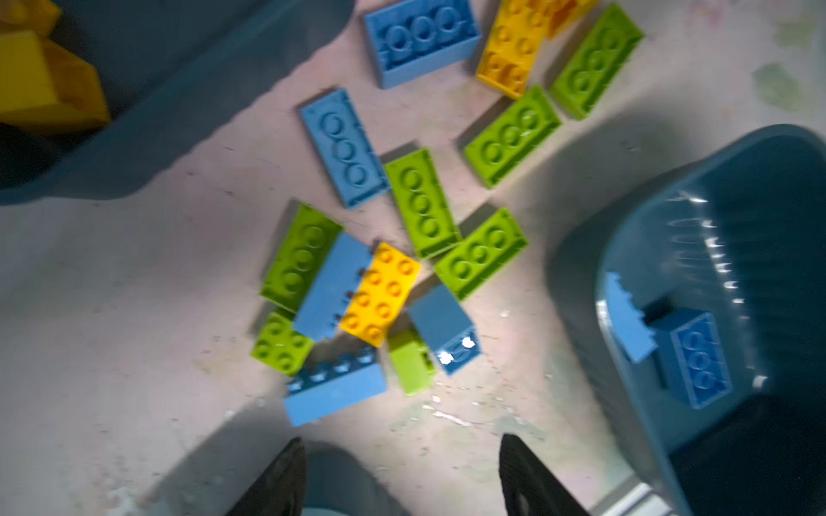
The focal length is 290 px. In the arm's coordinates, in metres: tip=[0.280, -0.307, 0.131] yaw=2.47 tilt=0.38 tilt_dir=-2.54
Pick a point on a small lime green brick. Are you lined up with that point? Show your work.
Small lime green brick: pixel (414, 368)
Going straight down, the gripper lands at: (381, 340)
Offset right in the image ≈ 0.021 m
Offset up in the image ≈ -0.013 m
Image right, in the arm's axes = (cos(yaw), sin(yaw)) = (cos(2.47), sin(2.47)) = (-0.783, 0.622)
Image up, in the arm's axes = (-sin(yaw), cos(yaw)) = (-0.622, -0.783)
Move = offset right × image right + offset up × image up = 0.021 × (-0.783, 0.622) + (-0.013) × (-0.622, -0.783) = (-0.008, 0.023) m
Target = tip + move = (0.280, -0.307) + (-0.008, 0.023) = (0.272, -0.284) m
Distance to move = √((-0.008)² + 0.023²) = 0.024 m
Lined up (within 0.02 m)? 0.024 ≥ 0.02, so no
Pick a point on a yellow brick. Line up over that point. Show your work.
Yellow brick: pixel (380, 298)
Going straight down, the gripper lands at: (381, 340)
Offset right in the image ≈ 0.000 m
Offset up in the image ≈ 0.028 m
Image right, in the arm's axes = (cos(yaw), sin(yaw)) = (cos(2.47), sin(2.47)) = (-0.783, 0.622)
Image up, in the arm's axes = (-sin(yaw), cos(yaw)) = (-0.622, -0.783)
Move = offset right × image right + offset up × image up = 0.000 × (-0.783, 0.622) + 0.028 × (-0.622, -0.783) = (-0.017, -0.022) m
Target = tip + move = (0.280, -0.307) + (-0.017, -0.022) = (0.263, -0.329) m
Distance to move = √((-0.017)² + (-0.022)²) = 0.028 m
Lined up to begin with (within 0.02 m)? 0.028 ≥ 0.02, so no
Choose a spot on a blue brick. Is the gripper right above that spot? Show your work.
Blue brick: pixel (423, 35)
Going straight down, the gripper lands at: (381, 340)
Offset right in the image ≈ 0.028 m
Offset up in the image ≈ 0.182 m
Image right, in the arm's axes = (cos(yaw), sin(yaw)) = (cos(2.47), sin(2.47)) = (-0.783, 0.622)
Image up, in the arm's axes = (-sin(yaw), cos(yaw)) = (-0.622, -0.783)
Move = offset right × image right + offset up × image up = 0.028 × (-0.783, 0.622) + 0.182 × (-0.622, -0.783) = (-0.135, -0.125) m
Target = tip + move = (0.280, -0.307) + (-0.135, -0.125) = (0.145, -0.432) m
Distance to move = √((-0.135)² + (-0.125)²) = 0.184 m
Lined up (within 0.02 m)? 0.184 ≥ 0.02, so no
